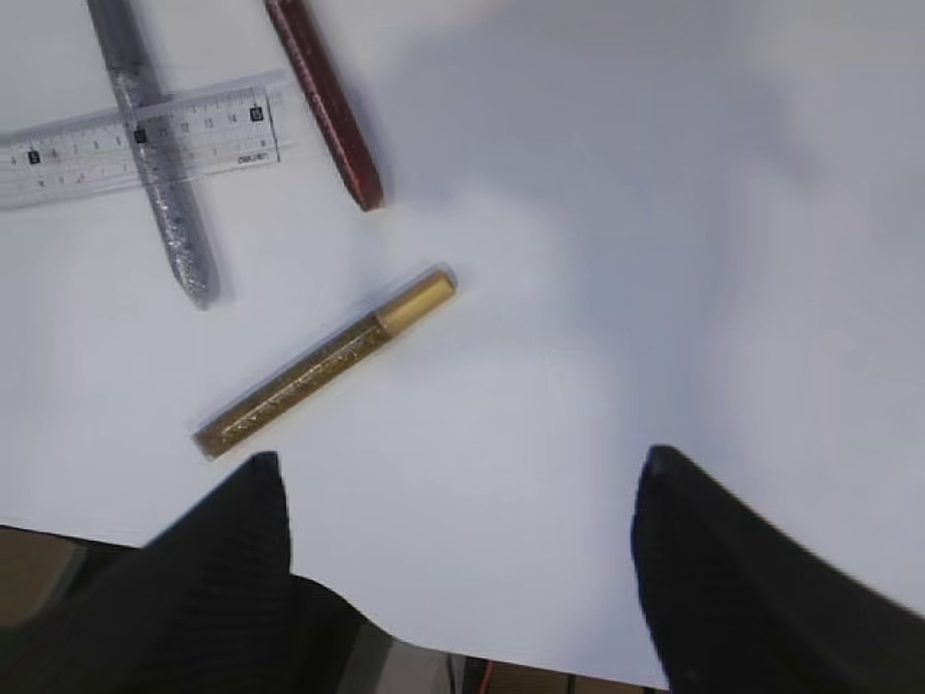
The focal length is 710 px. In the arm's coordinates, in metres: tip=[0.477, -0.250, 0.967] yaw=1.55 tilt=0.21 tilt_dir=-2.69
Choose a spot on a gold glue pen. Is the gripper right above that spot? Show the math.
Gold glue pen: pixel (315, 369)
Where the gripper would land: (492, 282)
Offset right in the picture ≈ -0.072 m
Offset up in the picture ≈ -0.035 m
Picture right, in the arm's axes = (cos(yaw), sin(yaw)) = (cos(1.55), sin(1.55)) = (0.021, 1.000)
Picture up, in the arm's axes = (-sin(yaw), cos(yaw)) = (-1.000, 0.021)
Move = offset right · picture right + offset up · picture up = -0.072 · (0.021, 1.000) + (-0.035) · (-1.000, 0.021) = (0.033, -0.073) m
Target = tip + move = (0.477, -0.250) + (0.033, -0.073) = (0.510, -0.323) m
Length of the move = √(0.033² + (-0.073)²) = 0.080 m
Lined up (within 0.02 m)? 0.080 ≥ 0.02, so no
